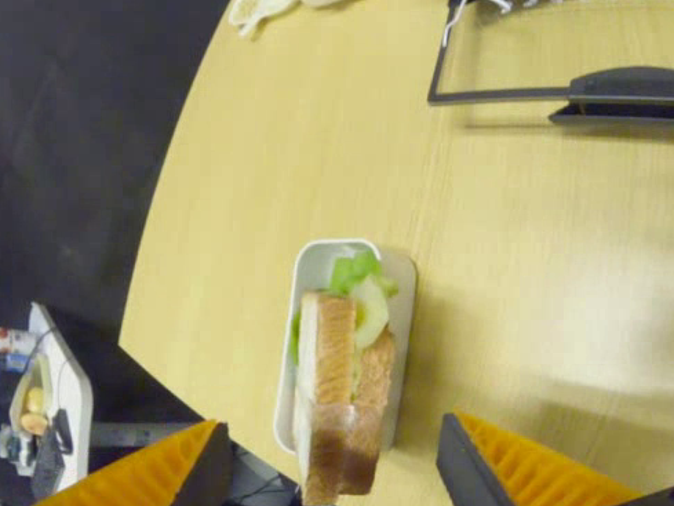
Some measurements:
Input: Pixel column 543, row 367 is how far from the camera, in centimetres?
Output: 21.6
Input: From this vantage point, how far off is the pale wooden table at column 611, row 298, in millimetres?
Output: 204
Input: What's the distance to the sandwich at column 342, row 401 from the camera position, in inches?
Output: 5.5
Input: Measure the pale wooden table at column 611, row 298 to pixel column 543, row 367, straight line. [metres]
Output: 0.057
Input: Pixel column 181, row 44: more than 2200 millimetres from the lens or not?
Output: no
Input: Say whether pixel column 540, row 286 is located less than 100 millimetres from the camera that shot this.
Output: no
